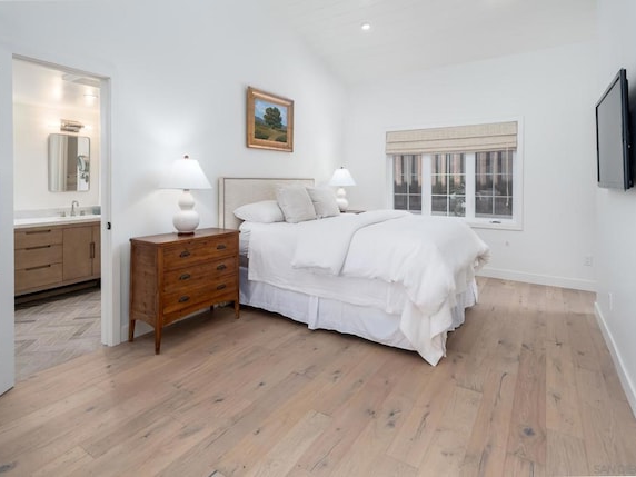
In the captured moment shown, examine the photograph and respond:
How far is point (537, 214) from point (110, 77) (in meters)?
4.50

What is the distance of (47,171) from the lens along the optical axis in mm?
4506

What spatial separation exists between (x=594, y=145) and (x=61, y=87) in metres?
5.42

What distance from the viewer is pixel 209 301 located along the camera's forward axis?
3.18m

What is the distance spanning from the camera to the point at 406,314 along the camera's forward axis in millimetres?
2663

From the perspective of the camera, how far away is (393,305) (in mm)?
2758

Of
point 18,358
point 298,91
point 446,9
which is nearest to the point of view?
point 18,358

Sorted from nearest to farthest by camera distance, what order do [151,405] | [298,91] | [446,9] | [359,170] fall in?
[151,405], [446,9], [298,91], [359,170]

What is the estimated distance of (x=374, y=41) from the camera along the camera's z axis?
477cm

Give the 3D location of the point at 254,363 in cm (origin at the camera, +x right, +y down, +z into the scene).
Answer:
(-43, 83, 264)

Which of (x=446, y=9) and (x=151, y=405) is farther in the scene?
(x=446, y=9)

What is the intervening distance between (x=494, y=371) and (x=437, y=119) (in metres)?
3.65

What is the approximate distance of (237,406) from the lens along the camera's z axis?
211 centimetres

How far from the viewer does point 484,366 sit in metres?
2.55

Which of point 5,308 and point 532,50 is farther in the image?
point 532,50

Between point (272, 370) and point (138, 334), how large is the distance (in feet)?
4.20

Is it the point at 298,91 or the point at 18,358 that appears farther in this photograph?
the point at 298,91

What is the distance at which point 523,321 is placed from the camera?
3.37m

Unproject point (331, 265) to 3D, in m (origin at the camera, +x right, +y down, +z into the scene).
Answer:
(0.10, 0.20, 2.92)

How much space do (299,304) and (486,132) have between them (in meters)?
3.24

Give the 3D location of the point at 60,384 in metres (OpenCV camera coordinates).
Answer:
(-1.52, 0.86, 2.35)

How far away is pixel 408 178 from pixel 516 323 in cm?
283

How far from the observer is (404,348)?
9.18ft
